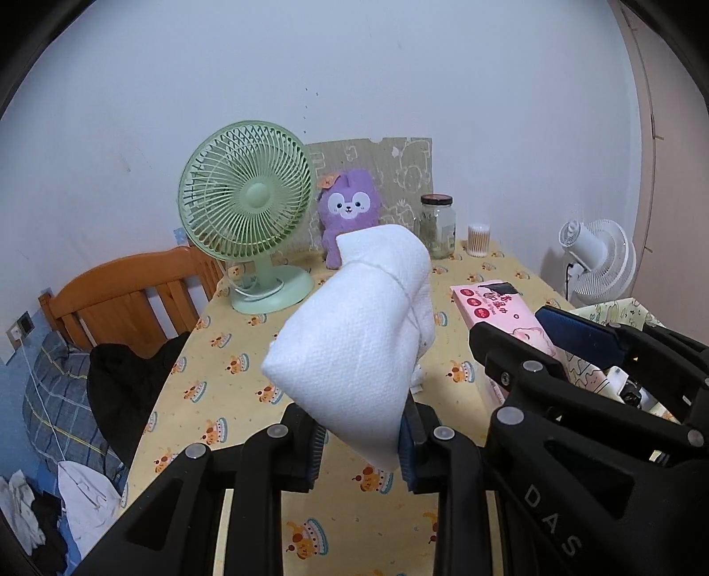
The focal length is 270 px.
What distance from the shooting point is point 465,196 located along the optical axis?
2.128 ft

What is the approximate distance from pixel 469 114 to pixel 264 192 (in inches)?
22.49

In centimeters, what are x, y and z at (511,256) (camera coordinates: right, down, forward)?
(38.2, -13.2, 59.1)

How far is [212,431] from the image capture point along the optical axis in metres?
0.265

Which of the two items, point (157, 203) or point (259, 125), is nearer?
point (259, 125)

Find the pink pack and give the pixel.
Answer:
[503, 324]

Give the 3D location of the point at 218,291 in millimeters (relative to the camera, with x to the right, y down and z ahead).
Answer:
(-321, -43, 571)

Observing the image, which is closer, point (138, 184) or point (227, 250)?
point (227, 250)

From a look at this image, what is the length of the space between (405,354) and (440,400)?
0.220m

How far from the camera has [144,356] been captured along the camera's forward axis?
731mm

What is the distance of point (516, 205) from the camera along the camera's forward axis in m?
0.671

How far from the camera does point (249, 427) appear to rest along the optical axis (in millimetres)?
271

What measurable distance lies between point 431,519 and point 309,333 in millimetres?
210

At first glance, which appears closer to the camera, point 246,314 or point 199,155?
point 199,155

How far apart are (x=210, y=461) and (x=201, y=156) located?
366mm

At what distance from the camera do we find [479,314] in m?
0.136

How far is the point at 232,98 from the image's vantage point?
1.455 ft

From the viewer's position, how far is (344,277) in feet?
0.314

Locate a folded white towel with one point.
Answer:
(355, 337)
